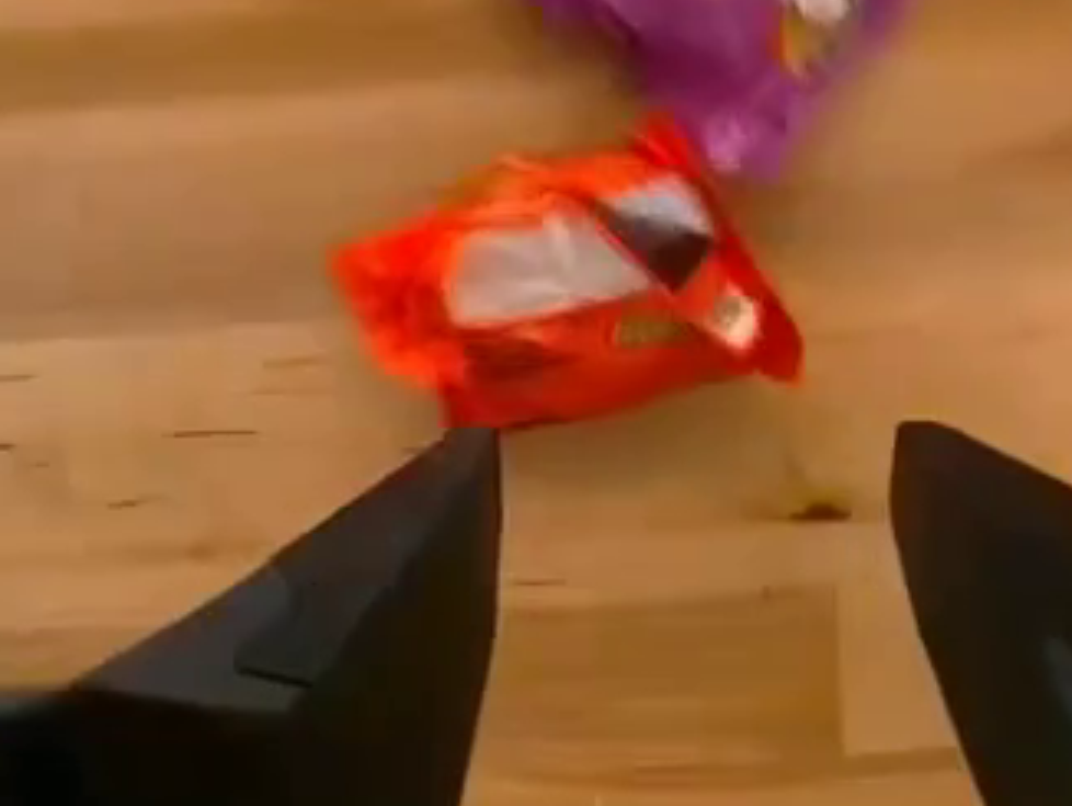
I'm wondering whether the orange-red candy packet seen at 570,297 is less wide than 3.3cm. nope
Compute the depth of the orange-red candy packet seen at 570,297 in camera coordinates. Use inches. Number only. 7
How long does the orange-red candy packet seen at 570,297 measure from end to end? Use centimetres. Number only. 7
